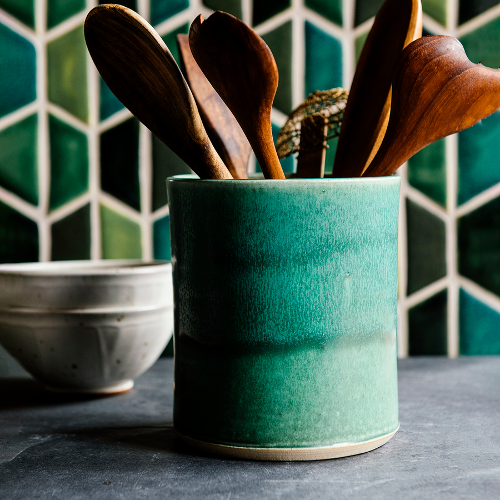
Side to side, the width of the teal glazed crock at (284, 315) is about 131 mm.
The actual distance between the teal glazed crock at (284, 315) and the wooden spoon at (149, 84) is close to 158 mm.
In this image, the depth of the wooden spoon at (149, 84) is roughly 577 mm.
